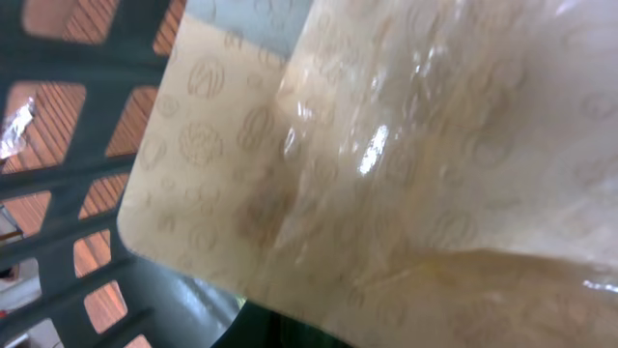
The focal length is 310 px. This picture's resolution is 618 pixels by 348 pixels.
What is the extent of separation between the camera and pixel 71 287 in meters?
0.11

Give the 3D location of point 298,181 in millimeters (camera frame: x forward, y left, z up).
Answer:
(64, 2, -1)

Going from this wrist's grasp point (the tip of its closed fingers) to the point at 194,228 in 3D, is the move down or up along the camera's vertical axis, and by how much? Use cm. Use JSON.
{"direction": "up", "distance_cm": 2.2}

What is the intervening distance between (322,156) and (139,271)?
11.3 centimetres

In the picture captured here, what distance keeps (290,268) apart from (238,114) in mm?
34

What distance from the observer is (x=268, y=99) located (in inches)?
2.52

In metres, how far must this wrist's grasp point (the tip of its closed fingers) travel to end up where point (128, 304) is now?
0.08

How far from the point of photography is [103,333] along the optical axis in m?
0.12

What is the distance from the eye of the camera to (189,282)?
5.46 inches

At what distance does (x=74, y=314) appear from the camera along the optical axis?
4.38 inches

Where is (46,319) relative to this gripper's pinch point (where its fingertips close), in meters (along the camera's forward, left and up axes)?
(0.010, 0.089, -0.015)

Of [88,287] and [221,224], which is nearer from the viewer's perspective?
[221,224]

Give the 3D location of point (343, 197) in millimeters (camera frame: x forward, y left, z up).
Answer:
(60, -6, -4)

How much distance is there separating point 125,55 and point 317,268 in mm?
110

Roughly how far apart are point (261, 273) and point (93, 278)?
0.302 ft

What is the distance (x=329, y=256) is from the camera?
63 millimetres

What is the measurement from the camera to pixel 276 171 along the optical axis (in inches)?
2.59

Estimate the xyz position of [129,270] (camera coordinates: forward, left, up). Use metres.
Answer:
(0.130, 0.076, -0.040)

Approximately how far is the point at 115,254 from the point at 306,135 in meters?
0.11

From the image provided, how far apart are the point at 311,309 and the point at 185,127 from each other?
46 mm

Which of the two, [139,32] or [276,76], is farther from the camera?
[139,32]

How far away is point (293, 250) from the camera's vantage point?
65 millimetres

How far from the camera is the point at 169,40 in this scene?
122 mm

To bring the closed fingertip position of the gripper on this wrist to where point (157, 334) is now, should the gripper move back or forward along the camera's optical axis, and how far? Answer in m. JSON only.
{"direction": "forward", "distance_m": 0.036}
